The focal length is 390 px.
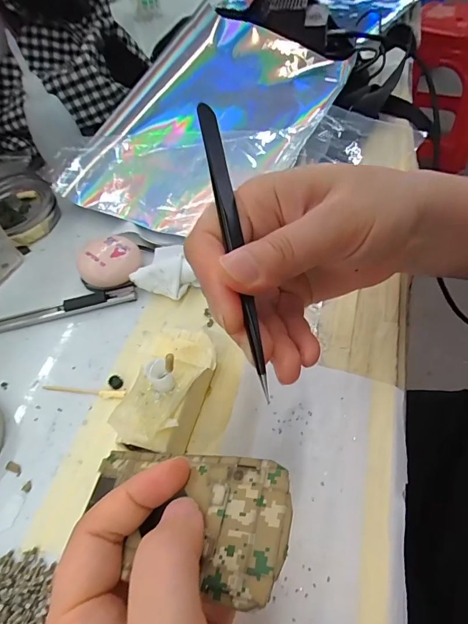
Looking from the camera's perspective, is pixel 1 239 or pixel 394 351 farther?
pixel 1 239

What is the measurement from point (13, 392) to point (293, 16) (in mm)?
478

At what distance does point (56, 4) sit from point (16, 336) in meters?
0.328

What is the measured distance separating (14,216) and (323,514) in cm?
36.2

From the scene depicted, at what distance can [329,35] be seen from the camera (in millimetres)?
497

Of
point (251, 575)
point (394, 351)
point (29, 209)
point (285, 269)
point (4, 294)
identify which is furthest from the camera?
point (29, 209)

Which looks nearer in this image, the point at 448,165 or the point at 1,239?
the point at 1,239

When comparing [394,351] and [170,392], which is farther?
[394,351]

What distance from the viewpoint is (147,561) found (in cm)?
10.7

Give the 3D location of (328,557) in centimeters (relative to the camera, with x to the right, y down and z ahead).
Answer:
(5.0, 12.9, 18.6)

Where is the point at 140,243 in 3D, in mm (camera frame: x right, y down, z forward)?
(-79, -56, 346)

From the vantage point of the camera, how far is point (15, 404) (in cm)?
26.4

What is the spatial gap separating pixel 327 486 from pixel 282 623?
0.071 m

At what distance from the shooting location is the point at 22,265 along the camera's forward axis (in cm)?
35.5

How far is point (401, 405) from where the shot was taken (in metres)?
0.236

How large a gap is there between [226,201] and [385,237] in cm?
7.1

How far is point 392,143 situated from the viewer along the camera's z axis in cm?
36.7

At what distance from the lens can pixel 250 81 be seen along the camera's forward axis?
479 mm

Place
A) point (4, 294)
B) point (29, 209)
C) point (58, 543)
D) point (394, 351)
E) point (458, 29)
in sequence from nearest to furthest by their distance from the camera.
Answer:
point (58, 543) < point (394, 351) < point (4, 294) < point (29, 209) < point (458, 29)

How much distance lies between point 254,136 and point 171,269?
178 millimetres

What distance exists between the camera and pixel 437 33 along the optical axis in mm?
1392

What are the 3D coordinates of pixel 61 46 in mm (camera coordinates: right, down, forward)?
(-171, -262, 440)

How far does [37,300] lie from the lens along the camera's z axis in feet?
1.059
